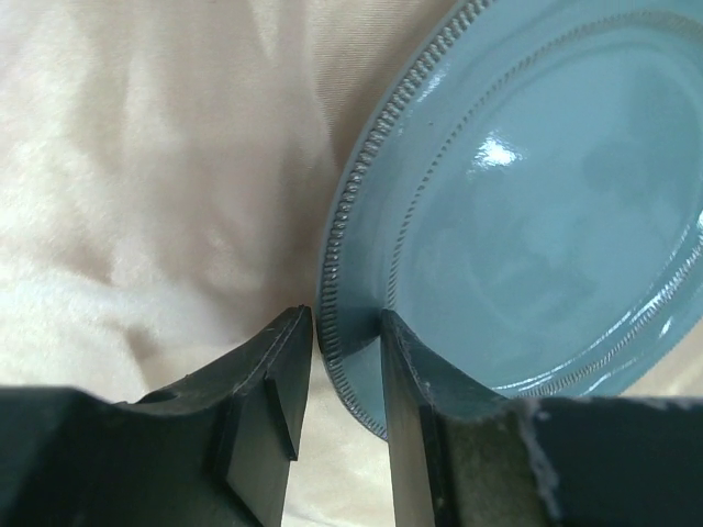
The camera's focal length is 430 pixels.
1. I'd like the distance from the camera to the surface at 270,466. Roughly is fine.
9 centimeters
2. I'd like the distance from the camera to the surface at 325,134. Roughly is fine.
13 centimeters
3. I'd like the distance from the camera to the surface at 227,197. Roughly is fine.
13 centimeters
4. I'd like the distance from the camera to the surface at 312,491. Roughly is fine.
21 centimeters
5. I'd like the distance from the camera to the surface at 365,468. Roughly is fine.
22 centimeters
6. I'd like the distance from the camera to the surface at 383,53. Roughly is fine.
12 centimeters
